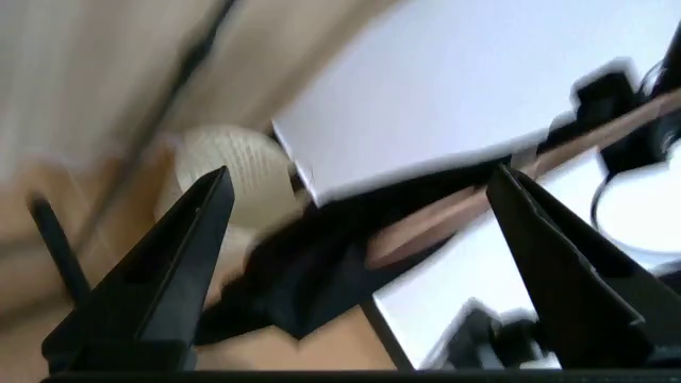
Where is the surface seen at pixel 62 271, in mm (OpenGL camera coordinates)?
(-746, -218, -909)

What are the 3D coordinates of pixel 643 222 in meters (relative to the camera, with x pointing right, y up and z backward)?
(0.886, -0.094, -0.995)

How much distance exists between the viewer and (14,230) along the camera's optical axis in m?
0.89

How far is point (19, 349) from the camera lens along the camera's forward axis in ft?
2.57

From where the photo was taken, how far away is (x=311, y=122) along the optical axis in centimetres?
156.7

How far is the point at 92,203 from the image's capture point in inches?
41.52

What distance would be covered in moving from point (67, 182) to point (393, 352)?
4.800ft

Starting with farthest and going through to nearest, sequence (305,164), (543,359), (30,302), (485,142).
(305,164) → (485,142) → (30,302) → (543,359)

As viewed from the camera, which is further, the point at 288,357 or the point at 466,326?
the point at 288,357

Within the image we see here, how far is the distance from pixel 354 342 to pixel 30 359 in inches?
43.99

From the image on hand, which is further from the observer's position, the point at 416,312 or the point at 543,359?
the point at 416,312

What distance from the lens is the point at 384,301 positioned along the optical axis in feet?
5.17

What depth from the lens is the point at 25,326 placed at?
0.81 metres

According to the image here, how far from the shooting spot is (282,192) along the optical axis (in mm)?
1291

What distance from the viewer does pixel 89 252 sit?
0.98 m

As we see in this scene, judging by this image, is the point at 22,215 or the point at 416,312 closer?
the point at 22,215

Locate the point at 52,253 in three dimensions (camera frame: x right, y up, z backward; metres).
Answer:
(-0.779, -0.171, -0.917)

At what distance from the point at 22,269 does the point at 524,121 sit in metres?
1.49

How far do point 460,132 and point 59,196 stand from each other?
1298 mm

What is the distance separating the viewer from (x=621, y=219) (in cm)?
101.9

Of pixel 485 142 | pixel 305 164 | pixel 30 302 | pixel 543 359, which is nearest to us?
pixel 543 359

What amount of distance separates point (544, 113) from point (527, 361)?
807 millimetres

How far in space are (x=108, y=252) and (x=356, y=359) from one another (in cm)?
105.4
